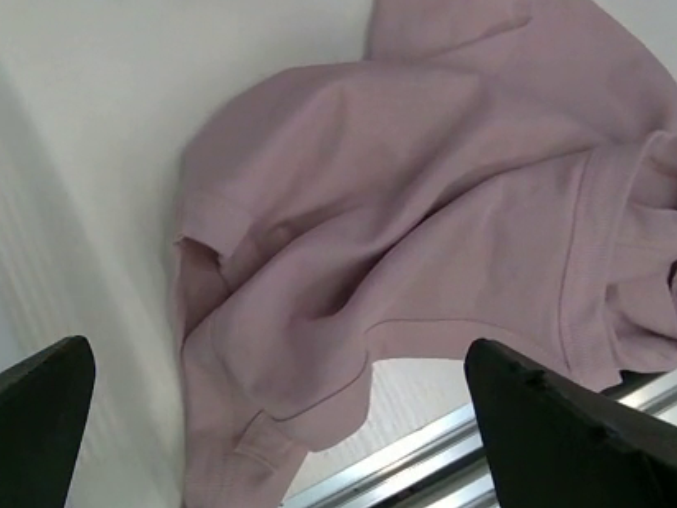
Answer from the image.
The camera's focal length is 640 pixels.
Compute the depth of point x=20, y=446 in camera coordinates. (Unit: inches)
4.2
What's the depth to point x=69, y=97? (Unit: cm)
35.6
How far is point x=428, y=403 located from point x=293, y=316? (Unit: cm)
9.8
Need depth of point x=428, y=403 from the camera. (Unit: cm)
36.8
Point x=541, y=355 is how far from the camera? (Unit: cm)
36.3
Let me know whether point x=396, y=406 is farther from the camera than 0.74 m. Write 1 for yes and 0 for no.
0
